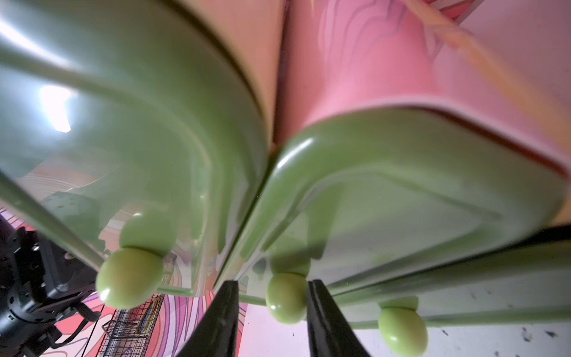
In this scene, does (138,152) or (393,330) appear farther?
(393,330)

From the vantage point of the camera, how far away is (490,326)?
4.35 inches

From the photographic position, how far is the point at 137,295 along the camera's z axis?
85 mm

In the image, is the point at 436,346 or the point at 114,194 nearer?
the point at 114,194

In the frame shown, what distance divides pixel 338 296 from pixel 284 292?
2.02 inches

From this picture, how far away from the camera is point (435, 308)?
0.112 meters

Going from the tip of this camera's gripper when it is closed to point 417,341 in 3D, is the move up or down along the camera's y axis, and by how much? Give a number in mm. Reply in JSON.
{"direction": "down", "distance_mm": 32}

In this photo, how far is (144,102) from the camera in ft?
0.138

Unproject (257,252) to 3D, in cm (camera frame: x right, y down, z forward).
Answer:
(-0.9, 3.1, 9.0)

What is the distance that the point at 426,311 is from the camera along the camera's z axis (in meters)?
0.119

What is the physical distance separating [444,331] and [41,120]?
21.1 centimetres

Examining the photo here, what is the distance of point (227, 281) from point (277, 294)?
0.027 meters

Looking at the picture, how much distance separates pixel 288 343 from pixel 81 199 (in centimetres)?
36.7

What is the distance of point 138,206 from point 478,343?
185mm

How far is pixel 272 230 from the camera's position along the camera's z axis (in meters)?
0.073

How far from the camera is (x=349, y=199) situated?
5.6cm

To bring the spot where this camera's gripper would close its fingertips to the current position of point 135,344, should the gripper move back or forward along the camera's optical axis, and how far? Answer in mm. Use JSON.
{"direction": "forward", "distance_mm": 438}

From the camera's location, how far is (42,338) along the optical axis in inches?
8.55

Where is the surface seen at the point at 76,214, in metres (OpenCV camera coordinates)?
(-0.075, 0.012, 0.074)

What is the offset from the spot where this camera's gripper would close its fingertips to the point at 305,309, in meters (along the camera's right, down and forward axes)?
(0.013, 0.010, 0.004)

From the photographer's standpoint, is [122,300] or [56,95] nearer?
[56,95]

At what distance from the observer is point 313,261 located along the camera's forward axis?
9.1 cm

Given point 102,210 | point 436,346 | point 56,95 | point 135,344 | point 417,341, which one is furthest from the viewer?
point 135,344

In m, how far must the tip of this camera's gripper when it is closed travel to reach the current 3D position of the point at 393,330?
0.074

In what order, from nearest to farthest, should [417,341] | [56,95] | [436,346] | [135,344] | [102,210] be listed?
[56,95] → [102,210] → [417,341] → [436,346] → [135,344]

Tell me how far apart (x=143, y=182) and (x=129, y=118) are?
0.063 feet

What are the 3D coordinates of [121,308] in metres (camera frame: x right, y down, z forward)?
(-0.066, 0.051, 0.085)
